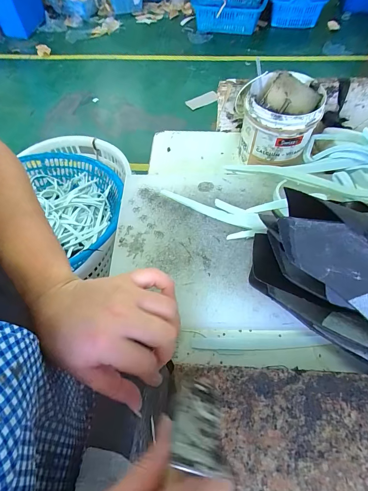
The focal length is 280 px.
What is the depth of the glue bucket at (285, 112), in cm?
37.2
